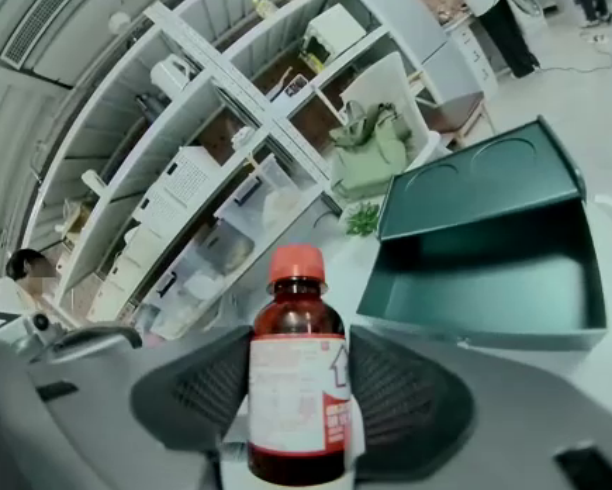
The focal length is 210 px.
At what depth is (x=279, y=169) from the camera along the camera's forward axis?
998mm

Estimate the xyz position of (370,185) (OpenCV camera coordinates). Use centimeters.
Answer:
(28.5, -25.8, 88.4)

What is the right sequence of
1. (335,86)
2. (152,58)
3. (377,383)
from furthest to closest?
(335,86)
(152,58)
(377,383)

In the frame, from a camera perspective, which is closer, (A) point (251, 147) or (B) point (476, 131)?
(A) point (251, 147)

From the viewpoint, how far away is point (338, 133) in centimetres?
103.5

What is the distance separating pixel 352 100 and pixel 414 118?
0.372 meters

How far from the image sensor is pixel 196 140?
1.398 metres

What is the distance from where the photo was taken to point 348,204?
1.120 metres

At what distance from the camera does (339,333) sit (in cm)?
10.1

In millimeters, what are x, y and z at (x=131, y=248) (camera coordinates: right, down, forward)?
(-1018, 43, 1033)

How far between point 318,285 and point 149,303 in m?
1.294

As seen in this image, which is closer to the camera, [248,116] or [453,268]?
[453,268]

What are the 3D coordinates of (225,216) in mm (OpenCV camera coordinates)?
(-400, -140, 1008)

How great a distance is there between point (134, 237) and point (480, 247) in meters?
1.432

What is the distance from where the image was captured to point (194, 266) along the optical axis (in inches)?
40.77

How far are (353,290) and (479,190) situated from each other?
0.246 meters

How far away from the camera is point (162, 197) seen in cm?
97.4

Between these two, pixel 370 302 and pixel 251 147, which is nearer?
pixel 370 302

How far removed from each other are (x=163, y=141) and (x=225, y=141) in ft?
1.806

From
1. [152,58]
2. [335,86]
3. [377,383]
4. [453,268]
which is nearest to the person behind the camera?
[377,383]

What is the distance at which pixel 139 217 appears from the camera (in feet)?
3.204

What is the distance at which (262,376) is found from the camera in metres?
0.089

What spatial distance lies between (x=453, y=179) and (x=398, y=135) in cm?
65.3
